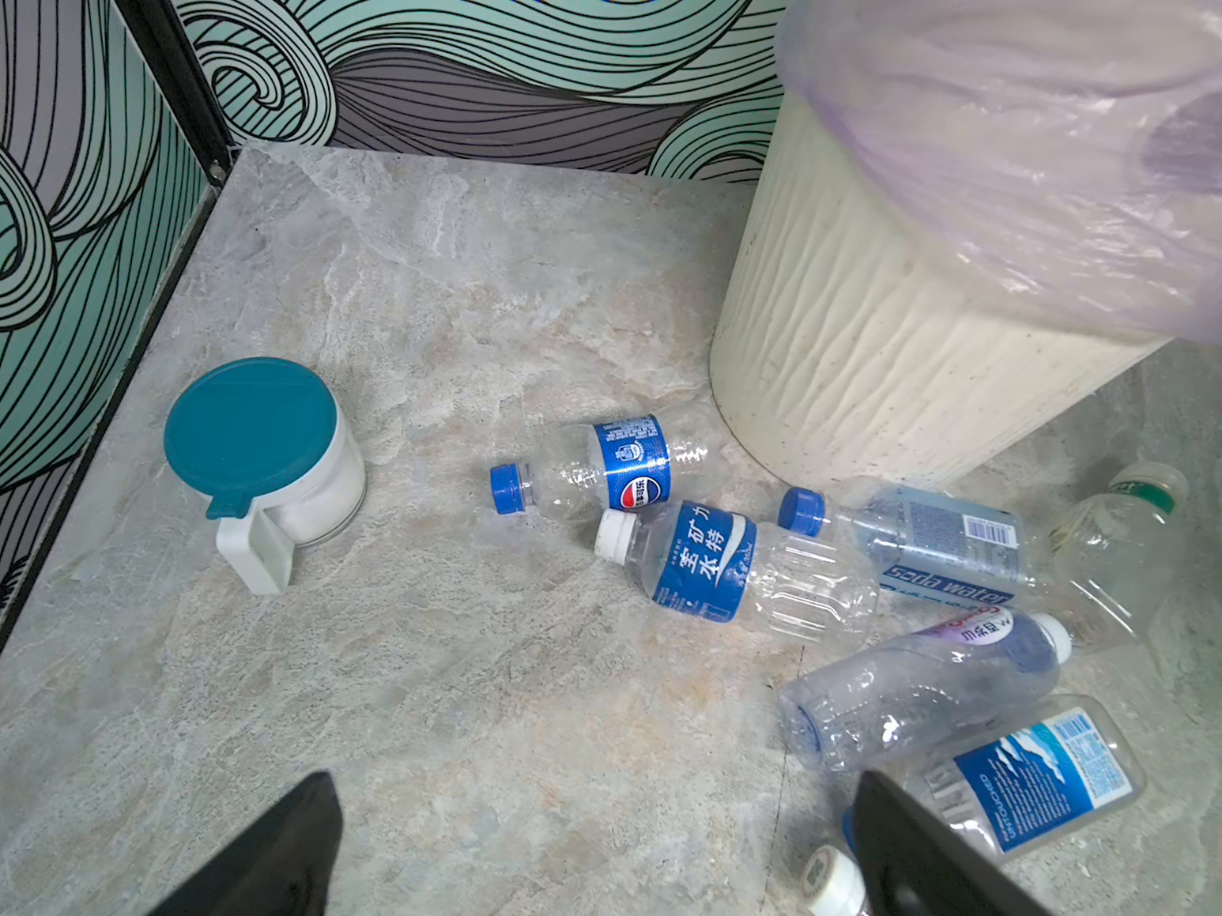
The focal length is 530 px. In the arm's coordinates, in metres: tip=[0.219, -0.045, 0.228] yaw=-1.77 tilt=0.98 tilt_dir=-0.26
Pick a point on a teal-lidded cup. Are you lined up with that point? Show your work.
Teal-lidded cup: pixel (260, 443)
Spot straight below the gripper: (554, 806)
Gap right in the picture ≈ -0.165 m
Gap up in the picture ≈ 0.160 m
Picture right, in the arm's axes = (cos(yaw), sin(yaw)) = (cos(-1.77), sin(-1.77)) = (-0.198, -0.980)
Picture up, in the arm's axes = (-sin(yaw), cos(yaw)) = (0.980, -0.198)
Move = gap right * picture right + gap up * picture up = -0.165 * (-0.198, -0.980) + 0.160 * (0.980, -0.198) = (0.189, 0.130) m
Target = tip + move = (0.219, -0.045) + (0.189, 0.130) = (0.408, 0.085) m
Distance to move = sqrt(0.189^2 + 0.130^2) = 0.229 m
Lined up (within 0.02 m)? 0.229 >= 0.02, so no
